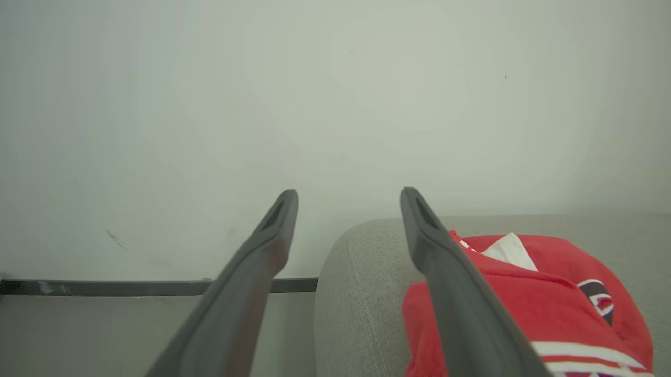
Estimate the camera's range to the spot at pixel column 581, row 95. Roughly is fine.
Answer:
61 cm
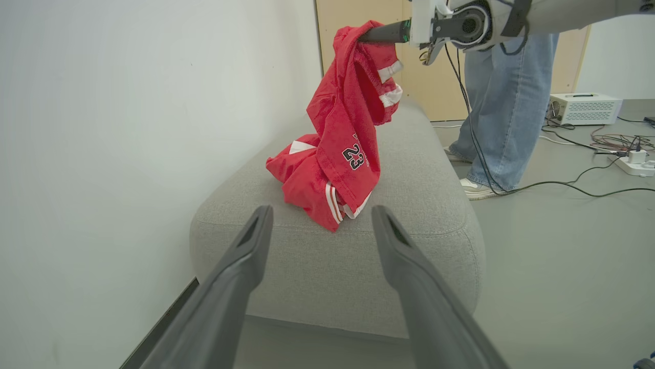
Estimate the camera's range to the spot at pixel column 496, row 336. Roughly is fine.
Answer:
56 cm
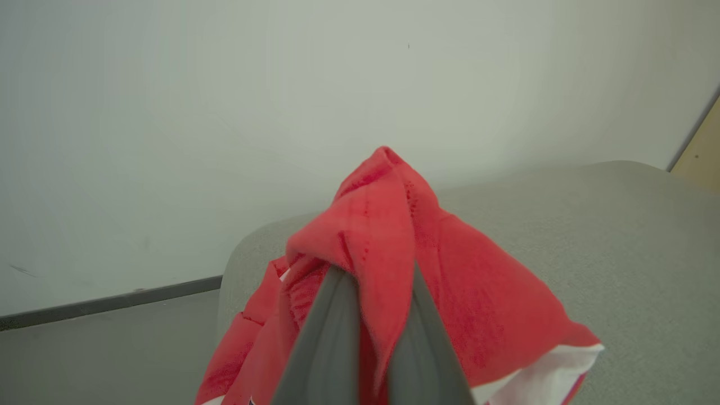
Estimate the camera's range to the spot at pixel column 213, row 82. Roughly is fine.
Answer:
50 cm
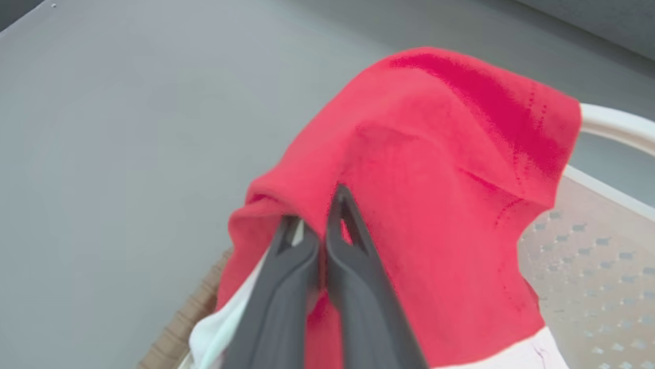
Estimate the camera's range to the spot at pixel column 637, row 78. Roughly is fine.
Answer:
40 cm
